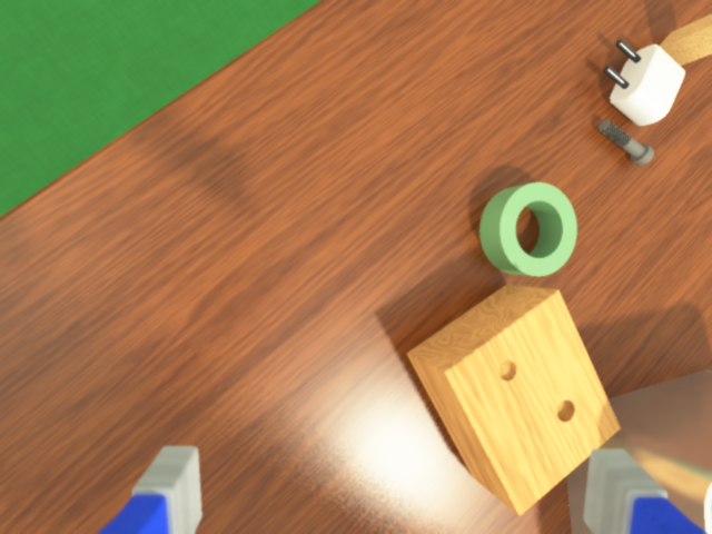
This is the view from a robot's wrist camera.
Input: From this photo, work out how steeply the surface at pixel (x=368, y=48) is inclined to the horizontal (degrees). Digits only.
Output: 0
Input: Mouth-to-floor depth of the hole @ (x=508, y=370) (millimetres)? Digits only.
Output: 3
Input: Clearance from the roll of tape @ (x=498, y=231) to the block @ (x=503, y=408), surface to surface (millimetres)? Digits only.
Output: 6
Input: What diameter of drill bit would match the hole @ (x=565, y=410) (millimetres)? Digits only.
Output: 12
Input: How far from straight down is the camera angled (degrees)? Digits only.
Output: 19
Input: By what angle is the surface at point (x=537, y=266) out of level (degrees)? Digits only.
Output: 0
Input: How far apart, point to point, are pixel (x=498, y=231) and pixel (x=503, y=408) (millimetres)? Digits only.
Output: 91
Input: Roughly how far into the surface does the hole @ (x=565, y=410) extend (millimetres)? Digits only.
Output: 6
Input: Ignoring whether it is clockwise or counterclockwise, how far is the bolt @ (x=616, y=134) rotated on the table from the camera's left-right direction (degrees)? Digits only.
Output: 27
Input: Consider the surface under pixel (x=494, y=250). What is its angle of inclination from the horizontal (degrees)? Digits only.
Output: 90
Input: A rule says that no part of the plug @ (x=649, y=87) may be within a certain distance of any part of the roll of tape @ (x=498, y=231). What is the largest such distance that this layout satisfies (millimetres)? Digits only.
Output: 76
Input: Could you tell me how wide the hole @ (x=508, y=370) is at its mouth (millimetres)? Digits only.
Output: 10
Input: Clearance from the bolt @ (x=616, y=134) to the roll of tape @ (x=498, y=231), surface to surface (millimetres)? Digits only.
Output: 58
